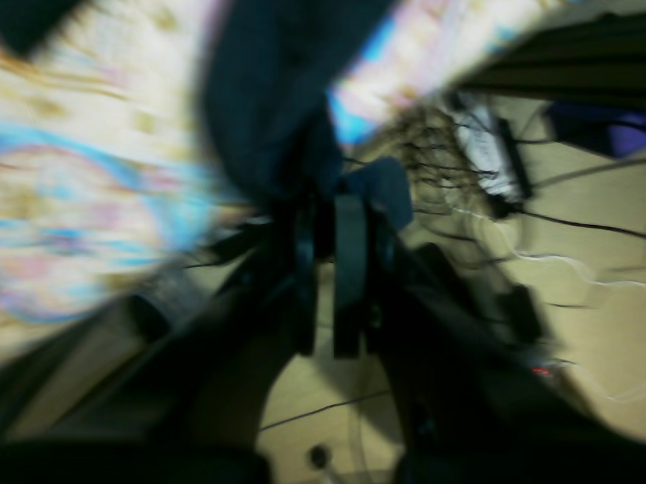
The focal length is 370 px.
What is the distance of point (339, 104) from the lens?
13.0cm

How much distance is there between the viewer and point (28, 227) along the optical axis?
0.502ft

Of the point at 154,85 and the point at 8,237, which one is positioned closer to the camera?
the point at 154,85

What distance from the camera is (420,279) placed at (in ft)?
0.276

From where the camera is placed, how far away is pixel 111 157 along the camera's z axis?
0.142 m

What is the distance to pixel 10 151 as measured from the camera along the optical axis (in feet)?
0.465

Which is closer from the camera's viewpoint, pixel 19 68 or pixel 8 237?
pixel 19 68

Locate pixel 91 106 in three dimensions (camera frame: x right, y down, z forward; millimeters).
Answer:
(-81, -48, 135)

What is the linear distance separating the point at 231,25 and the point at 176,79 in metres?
0.027

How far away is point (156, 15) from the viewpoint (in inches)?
4.85

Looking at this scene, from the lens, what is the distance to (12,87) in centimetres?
13.4

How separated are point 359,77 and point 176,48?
62 millimetres

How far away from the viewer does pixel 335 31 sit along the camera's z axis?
11.7 centimetres

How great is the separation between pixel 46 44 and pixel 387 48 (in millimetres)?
113

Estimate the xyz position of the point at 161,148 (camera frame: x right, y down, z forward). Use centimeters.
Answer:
(-5.9, -3.4, 14.1)

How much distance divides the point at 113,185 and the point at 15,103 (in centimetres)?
4.0

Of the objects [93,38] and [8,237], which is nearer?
[93,38]
